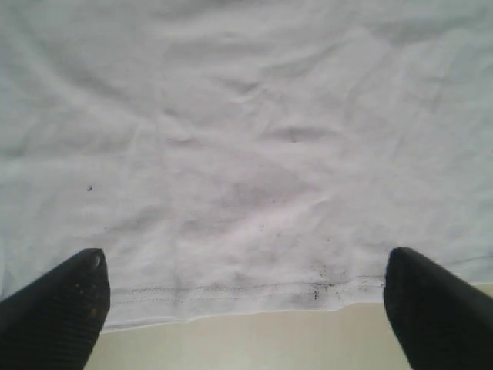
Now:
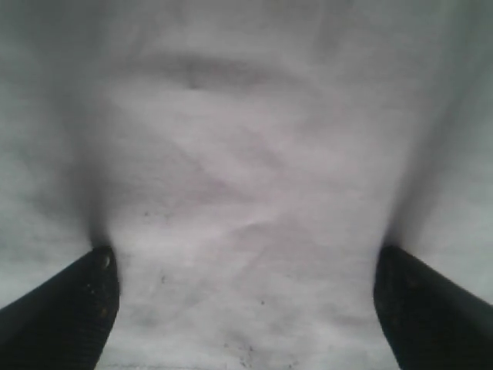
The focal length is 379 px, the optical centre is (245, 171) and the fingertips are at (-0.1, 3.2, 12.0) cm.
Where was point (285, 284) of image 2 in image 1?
[339, 229]
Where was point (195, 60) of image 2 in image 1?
[294, 129]
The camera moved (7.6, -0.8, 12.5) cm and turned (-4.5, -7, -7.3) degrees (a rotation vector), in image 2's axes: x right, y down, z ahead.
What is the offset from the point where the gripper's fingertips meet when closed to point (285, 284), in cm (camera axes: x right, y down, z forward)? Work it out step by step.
Same point in image 1: (339, 229)
Lens distortion: small
With the camera's turn undone = (339, 229) rotated by (4.5, 7, 7.3) degrees = (382, 215)
Shift in x = 382 - 285 = 97 px
Pixels from centre = 382 - 245 = 137 px
Depth = (focal length * move right - pixels from centre * move ahead) / shift = (379 * 7.6 - 137 * 12.5) / 97 = (2880.4 - 1712.5) / 97 = 1167.9 / 97 = 12.0 cm
Right of the camera = (x - centre x) * depth / focal length = (285 - 245) * 12.0 / 379 = 1.3 cm
Down from the camera = (y - centre y) * depth / focal length = (284 - 171) * 12.0 / 379 = 3.6 cm
Offset = (right, down, depth) - fingertips = (1.3, 3.6, 12.0) - (-0.1, 3.2, 12.0) = (1.4, 0.4, 0.0) cm
Would closing now pinch that exact spot? yes
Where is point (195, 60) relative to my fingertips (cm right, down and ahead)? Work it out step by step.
Same point in image 1: (294, 129)
Lens distortion: small
With the camera's turn undone = (294, 129) rotated by (4.5, 7, 7.3) degrees = (350, 107)
Shift in x = 350 - 195 = 155 px
Pixels from centre = 350 - 245 = 105 px
Depth = (focal length * move right - pixels from centre * move ahead) / shift = (379 * 7.6 - 105 * 12.5) / 155 = (2880.4 - 1312.5) / 155 = 1567.9 / 155 = 10.1 cm
Right of the camera = (x - centre x) * depth / focal length = (195 - 245) * 10.1 / 379 = -1.3 cm
Down from the camera = (y - centre y) * depth / focal length = (60 - 171) * 10.1 / 379 = -3.0 cm
Offset = (right, down, depth) - fingertips = (-1.3, -3.0, 10.1) - (-0.1, 3.2, 12.0) = (-1.2, -6.2, -1.9) cm
Would closing now pinch that exact spot? no
